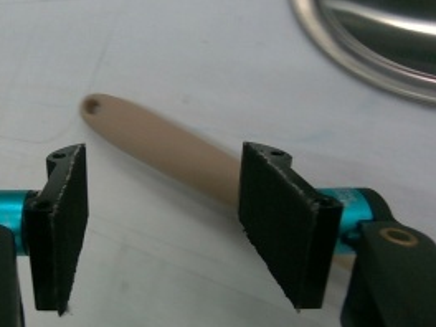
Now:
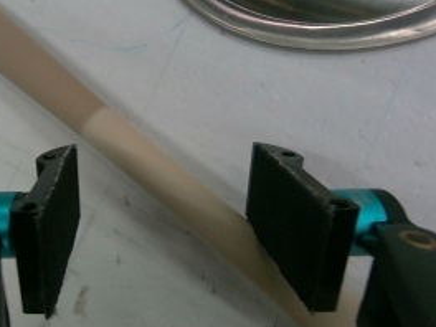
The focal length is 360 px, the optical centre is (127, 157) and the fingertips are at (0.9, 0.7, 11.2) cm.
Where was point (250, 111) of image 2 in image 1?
out of view
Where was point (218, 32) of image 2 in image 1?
[419, 107]
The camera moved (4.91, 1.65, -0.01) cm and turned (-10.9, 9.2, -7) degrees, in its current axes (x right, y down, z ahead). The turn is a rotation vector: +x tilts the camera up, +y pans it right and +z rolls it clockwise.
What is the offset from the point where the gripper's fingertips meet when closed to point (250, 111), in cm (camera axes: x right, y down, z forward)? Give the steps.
Same point in image 1: out of view, so can't triangulate
Depth by eye ≈ 12.4 cm
Right of the camera = (x − centre x) × depth ÷ focal length = (250 − 127) × 12.4 ÷ 360 = 4.2 cm
Down from the camera = (y − centre y) × depth ÷ focal length = (111 − 157) × 12.4 ÷ 360 = -1.6 cm
Offset = (right, down, depth) − fingertips = (4.2, -1.6, 12.4) − (0.9, 0.7, 11.2) = (3.3, -2.3, 1.2) cm
Between the fingers? no
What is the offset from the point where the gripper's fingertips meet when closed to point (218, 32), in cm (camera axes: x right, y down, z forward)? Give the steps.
Same point in image 1: (419, 107)
Lens distortion: small
Without the rotation = (419, 107) rotated by (10.9, -9.2, 7) degrees = (349, 75)
Disparity in x = 349 − 218 = 131 px
Pixels from centre = 349 − 127 = 222 px
Depth = (focal length × move right − pixels from centre × move ahead) ÷ disparity = (360 × 4.91 − 222 × (-0.01)) ÷ 131 = (1767.6 − (-2.22)) ÷ 131 = 1769.82 ÷ 131 = 13.5 cm
Right of the camera = (x − centre x) × depth ÷ focal length = (218 − 127) × 13.5 ÷ 360 = 3.4 cm
Down from the camera = (y − centre y) × depth ÷ focal length = (32 − 157) × 13.5 ÷ 360 = -4.7 cm
Offset = (right, down, depth) − fingertips = (3.4, -4.7, 13.5) − (0.9, 0.7, 11.2) = (2.5, -5.4, 2.3) cm
Between the fingers? no
